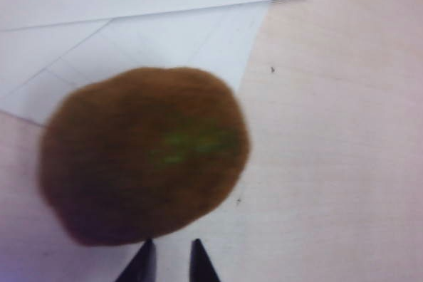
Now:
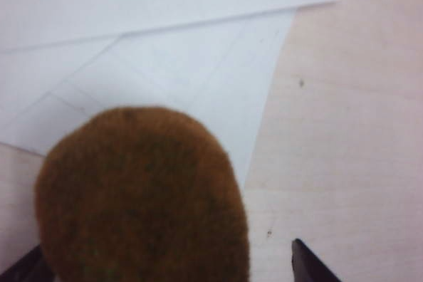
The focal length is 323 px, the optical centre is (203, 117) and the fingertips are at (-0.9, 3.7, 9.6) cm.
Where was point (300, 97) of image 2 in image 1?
[271, 83]
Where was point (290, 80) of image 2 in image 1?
[262, 67]
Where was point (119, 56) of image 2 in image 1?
[108, 38]
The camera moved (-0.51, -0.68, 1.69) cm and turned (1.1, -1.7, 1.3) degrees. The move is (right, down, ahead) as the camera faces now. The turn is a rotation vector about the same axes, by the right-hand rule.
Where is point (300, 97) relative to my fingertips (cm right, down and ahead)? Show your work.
In image 1: (271, 83)
Lens distortion: small
Without the rotation = (271, 83) rotated by (-1.1, 1.7, -1.3) degrees = (280, 87)
Disparity in x = 280 - 300 = -20 px
Pixels from centre = 280 - 203 = 77 px
Depth = (focal length × move right - pixels from centre × move ahead) / disparity = (323 × (-0.51) - 77 × 1.69) / (-20) = (-164.73 - 130.13) / (-20) = -294.86 / (-20) = 14.7 cm
Right of the camera = (x - centre x) × depth / focal length = (300 - 203) × 14.7 / 323 = 4.4 cm
Down from the camera = (y - centre y) × depth / focal length = (97 - 117) × 14.7 / 323 = -0.9 cm
From the fingertips = (right, down, depth) - fingertips = (4.4, -0.9, 14.7) - (-0.9, 3.7, 9.6) = (5.3, -4.6, 5.1) cm
Would closing now pinch that exact spot? no
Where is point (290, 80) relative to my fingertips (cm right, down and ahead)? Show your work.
In image 1: (262, 67)
Lens distortion: small
Without the rotation = (262, 67) rotated by (-1.1, 1.7, -1.3) degrees = (271, 72)
Disparity in x = 271 - 290 = -19 px
Pixels from centre = 271 - 203 = 68 px
Depth = (focal length × move right - pixels from centre × move ahead) / disparity = (323 × (-0.51) - 68 × 1.69) / (-19) = (-164.73 - 114.92) / (-19) = -279.65 / (-19) = 14.7 cm
Right of the camera = (x - centre x) × depth / focal length = (290 - 203) × 14.7 / 323 = 4.0 cm
Down from the camera = (y - centre y) × depth / focal length = (80 - 117) × 14.7 / 323 = -1.7 cm
From the fingertips = (right, down, depth) - fingertips = (4.0, -1.7, 14.7) - (-0.9, 3.7, 9.6) = (4.9, -5.4, 5.1) cm
Would closing now pinch that exact spot? no
